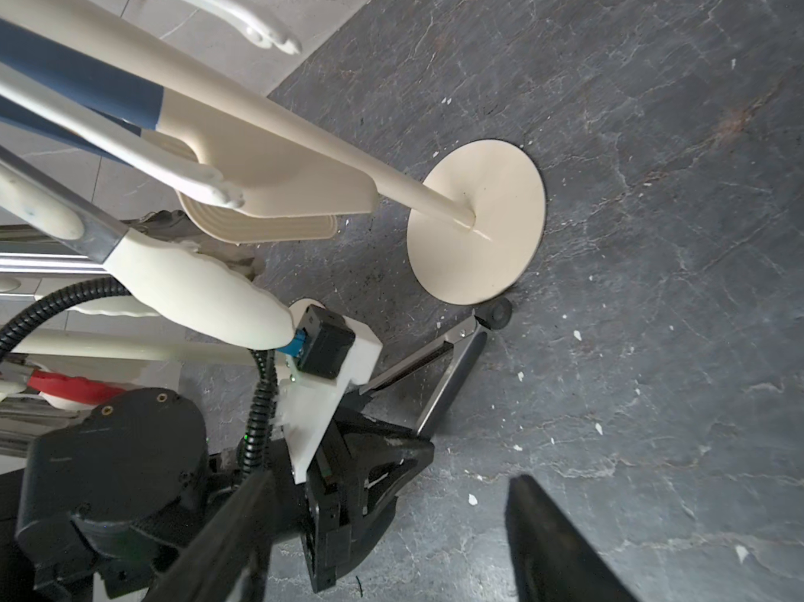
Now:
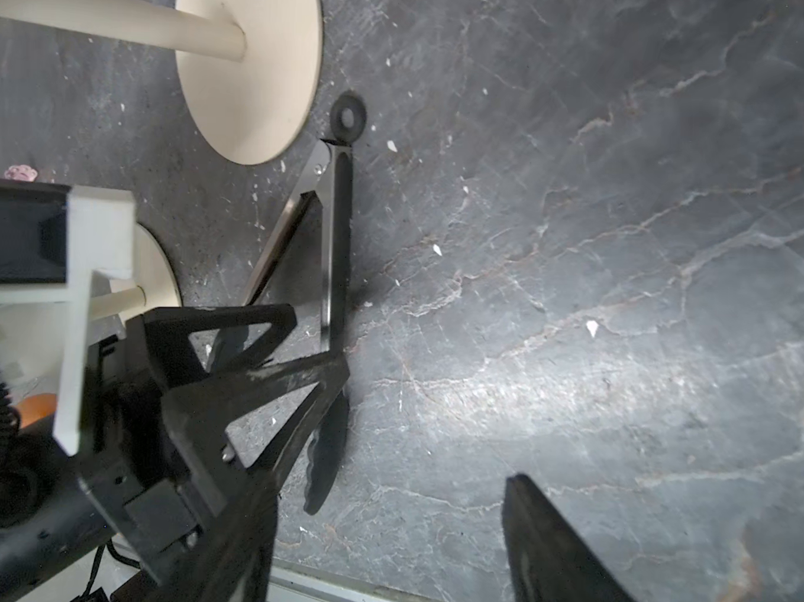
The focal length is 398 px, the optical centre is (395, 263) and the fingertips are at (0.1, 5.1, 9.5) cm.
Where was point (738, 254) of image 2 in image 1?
out of view
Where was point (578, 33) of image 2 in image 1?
[760, 318]
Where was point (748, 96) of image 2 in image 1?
out of view
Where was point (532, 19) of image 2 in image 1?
[722, 295]
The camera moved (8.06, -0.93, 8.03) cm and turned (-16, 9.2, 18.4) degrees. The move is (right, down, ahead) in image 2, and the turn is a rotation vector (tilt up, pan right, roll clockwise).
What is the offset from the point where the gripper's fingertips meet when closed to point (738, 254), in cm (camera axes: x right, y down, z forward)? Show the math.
Match in image 1: out of view, so can't triangulate
Estimated depth ≈ 14.4 cm
Right of the camera = (x - centre x) * depth / focal length = (738 - 395) * 14.4 / 398 = 12.4 cm
Down from the camera = (y - centre y) * depth / focal length = (254 - 263) * 14.4 / 398 = -0.3 cm
Offset = (right, down, depth) - fingertips = (12.4, -0.3, 14.4) - (0.1, 5.1, 9.5) = (12.3, -5.4, 4.9) cm
Between the fingers? no
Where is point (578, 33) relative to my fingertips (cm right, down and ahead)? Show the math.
Match in image 1: (760, 318)
Lens distortion: small, but non-square pixels can throw off triangulation
Estimated depth ≈ 15.7 cm
Right of the camera ≈ 7.3 cm
Down from the camera ≈ -8.5 cm
Offset = (right, down, depth) - fingertips = (7.3, -8.5, 15.7) - (0.1, 5.1, 9.5) = (7.2, -13.6, 6.2) cm
Between the fingers? no
